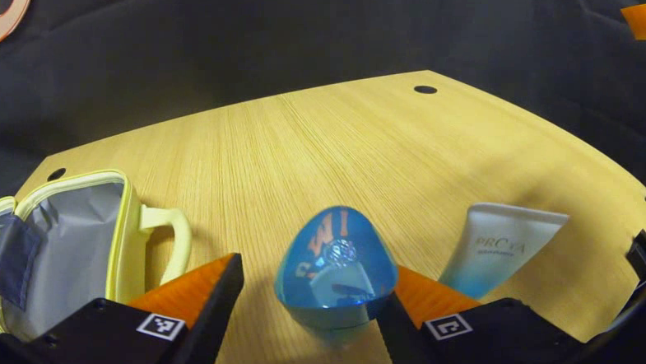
In this picture, how far from the camera is the table near column 352, row 134?
408 mm
How much farther into the scene does the spot at pixel column 169, row 127 lie than the spot at pixel column 283, row 276?
389 mm
Distance between the blue bottle near column 335, row 274 and the table near column 352, row 134 please
330 mm
Which is farther away in this picture, the blue bottle near column 335, row 274 or the spot at pixel column 327, row 196?
the spot at pixel column 327, row 196
How far from the camera would you say the spot at pixel column 456, row 199 is?
273 mm
Guess how far the spot at pixel column 150, row 96 is from the lens.
464 mm
